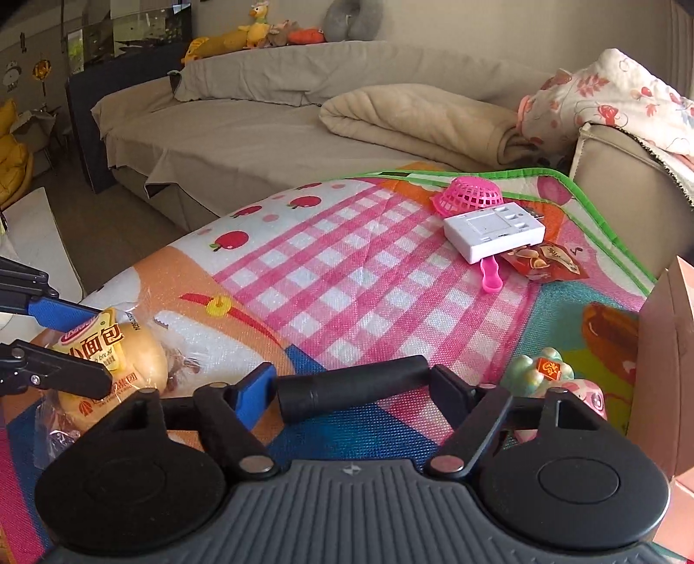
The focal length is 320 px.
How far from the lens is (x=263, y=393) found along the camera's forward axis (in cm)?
12.0

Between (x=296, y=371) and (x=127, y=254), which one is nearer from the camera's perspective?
(x=296, y=371)

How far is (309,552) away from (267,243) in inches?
9.24

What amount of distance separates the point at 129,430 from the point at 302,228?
8.74 inches

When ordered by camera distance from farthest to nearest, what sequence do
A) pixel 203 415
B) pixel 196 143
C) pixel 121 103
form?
pixel 121 103, pixel 196 143, pixel 203 415

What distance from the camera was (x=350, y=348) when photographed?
0.598 ft

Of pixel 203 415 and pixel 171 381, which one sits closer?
pixel 203 415

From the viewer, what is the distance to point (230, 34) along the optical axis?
1.320m

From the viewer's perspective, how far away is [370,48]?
918 millimetres

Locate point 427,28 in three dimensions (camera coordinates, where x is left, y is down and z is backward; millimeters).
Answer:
(-292, -1011, -907)

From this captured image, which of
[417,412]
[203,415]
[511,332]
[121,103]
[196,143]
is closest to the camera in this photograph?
[203,415]

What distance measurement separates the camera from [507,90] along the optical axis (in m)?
0.728

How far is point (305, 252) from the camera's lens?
242mm

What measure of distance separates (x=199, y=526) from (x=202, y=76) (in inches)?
84.20

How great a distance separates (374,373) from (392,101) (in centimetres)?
63.6

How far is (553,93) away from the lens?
1.133 feet

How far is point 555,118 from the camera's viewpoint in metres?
0.343

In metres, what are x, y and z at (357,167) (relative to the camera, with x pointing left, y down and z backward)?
(-0.010, -0.229, -0.562)

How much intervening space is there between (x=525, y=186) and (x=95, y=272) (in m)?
1.420

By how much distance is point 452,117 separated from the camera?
1.719 ft

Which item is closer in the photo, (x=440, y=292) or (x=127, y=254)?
(x=440, y=292)

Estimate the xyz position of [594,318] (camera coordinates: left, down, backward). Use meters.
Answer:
(-0.190, 0.020, -0.201)

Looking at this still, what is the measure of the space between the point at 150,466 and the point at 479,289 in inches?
8.79
